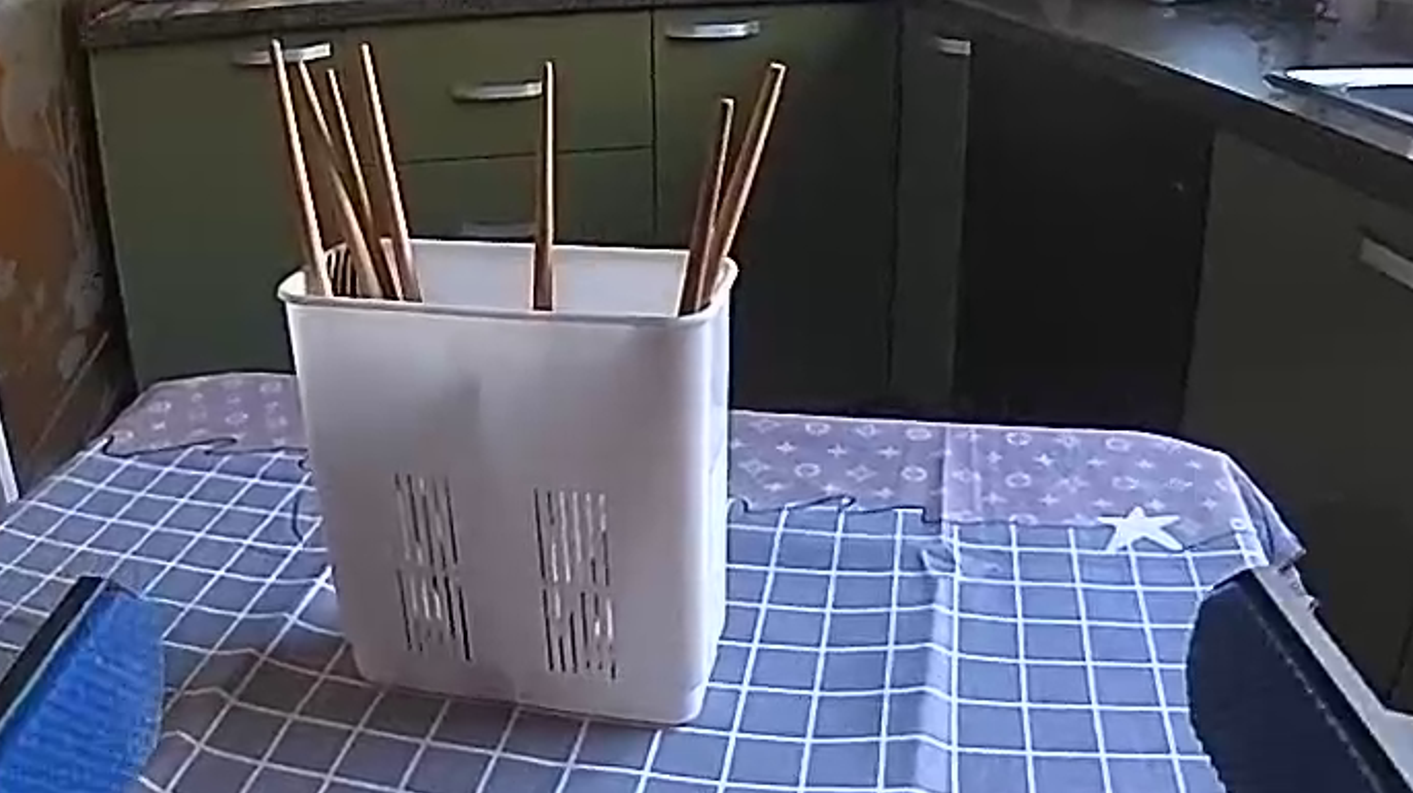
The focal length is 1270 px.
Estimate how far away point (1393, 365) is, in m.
0.883
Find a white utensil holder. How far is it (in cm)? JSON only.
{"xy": [515, 472], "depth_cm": 40.2}
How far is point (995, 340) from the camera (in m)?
1.723
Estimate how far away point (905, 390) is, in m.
2.120
